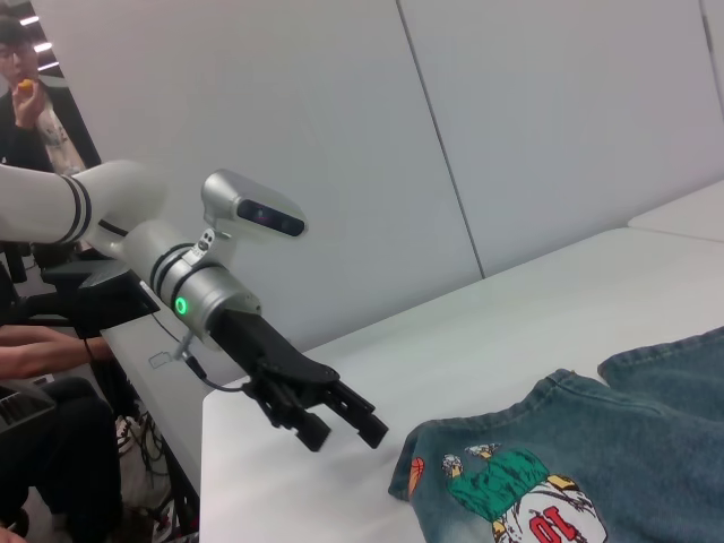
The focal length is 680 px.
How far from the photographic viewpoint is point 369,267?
35.00 inches

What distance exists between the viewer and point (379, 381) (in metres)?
0.695

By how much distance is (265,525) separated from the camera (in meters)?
0.509

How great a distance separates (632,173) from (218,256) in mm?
621

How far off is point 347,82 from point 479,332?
34.1 centimetres

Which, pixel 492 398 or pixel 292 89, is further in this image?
pixel 292 89

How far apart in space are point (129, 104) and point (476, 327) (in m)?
0.465

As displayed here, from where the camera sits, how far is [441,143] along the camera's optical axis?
87.1 cm

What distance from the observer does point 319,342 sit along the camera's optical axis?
2.949 ft

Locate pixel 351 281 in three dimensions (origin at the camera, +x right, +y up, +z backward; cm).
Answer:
(-2.4, -1.0, -88.9)

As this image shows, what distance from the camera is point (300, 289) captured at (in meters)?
0.878

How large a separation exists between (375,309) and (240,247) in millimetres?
193

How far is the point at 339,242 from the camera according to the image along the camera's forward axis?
87.4 cm

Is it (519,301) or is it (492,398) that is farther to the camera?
(519,301)

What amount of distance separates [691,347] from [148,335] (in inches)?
28.24

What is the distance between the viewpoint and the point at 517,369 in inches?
24.10

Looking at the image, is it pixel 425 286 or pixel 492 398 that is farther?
pixel 425 286

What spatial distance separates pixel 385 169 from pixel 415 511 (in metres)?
0.512

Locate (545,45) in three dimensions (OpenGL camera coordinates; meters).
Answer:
(0.221, 0.285, -0.866)

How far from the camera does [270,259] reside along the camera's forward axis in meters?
0.861

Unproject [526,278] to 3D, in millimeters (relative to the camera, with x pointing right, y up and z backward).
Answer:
(194, -7, -847)
